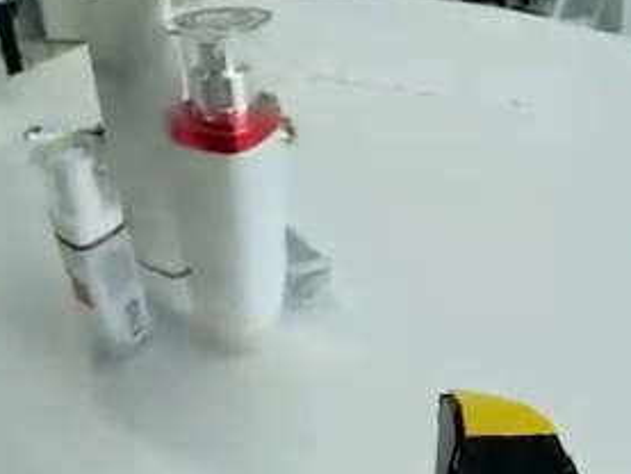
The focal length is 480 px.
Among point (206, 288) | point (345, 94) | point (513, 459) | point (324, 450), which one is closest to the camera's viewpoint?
point (513, 459)

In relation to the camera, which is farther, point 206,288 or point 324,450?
point 206,288

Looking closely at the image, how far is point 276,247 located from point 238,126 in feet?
0.224

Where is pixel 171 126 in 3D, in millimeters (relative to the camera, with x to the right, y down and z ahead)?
(-57, -45, 184)

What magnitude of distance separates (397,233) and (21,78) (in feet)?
2.042

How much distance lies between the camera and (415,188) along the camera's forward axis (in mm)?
381

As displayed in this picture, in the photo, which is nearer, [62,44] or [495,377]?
[495,377]

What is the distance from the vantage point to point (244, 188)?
18.8cm

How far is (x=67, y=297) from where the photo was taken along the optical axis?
27.0 cm

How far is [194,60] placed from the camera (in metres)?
0.167

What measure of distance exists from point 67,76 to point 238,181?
0.570m

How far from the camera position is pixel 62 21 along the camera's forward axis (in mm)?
3275

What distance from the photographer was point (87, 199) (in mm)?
182

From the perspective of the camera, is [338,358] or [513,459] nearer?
[513,459]

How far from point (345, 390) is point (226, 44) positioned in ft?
0.560

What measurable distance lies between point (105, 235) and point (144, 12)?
0.316 ft

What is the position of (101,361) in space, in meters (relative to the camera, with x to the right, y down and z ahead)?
(-0.111, 0.070, 0.236)

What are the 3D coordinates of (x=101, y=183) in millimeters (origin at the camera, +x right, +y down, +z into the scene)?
(-90, -22, 188)

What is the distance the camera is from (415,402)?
230mm

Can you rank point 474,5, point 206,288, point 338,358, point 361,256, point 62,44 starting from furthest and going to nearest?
point 62,44 > point 474,5 > point 361,256 > point 338,358 > point 206,288

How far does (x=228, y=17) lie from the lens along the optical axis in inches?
6.66

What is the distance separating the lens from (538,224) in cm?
34.5

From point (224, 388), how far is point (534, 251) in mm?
229
